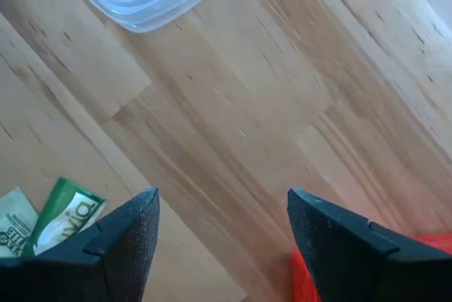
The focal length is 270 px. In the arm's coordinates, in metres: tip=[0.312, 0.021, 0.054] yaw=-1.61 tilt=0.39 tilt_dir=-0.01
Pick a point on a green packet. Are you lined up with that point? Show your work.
Green packet: pixel (67, 220)
Going straight down, the gripper lands at: (217, 183)
Gap right in the picture ≈ -0.094 m
Gap up in the picture ≈ -0.023 m
Picture right, in the arm's axes = (cos(yaw), sin(yaw)) = (cos(-1.61), sin(-1.61)) = (-0.039, -0.999)
Picture up, in the arm's axes = (-sin(yaw), cos(yaw)) = (0.999, -0.039)
Move = gap right × picture right + gap up × picture up = -0.094 × (-0.039, -0.999) + (-0.023) × (0.999, -0.039) = (-0.019, 0.095) m
Goal = tip + move = (0.312, 0.021) + (-0.019, 0.095) = (0.293, 0.116) m
Distance to move = √((-0.019)² + 0.095²) = 0.097 m
Lined up (within 0.02 m)? 0.097 ≥ 0.02, so no
